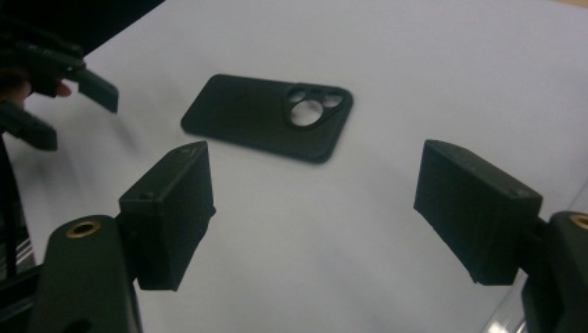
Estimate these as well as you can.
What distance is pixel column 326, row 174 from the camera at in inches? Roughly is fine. 9 in.
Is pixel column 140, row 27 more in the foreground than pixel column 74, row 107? No.
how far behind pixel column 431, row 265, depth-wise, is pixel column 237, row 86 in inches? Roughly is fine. 5 in.
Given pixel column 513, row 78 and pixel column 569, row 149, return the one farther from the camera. Pixel column 513, row 78.
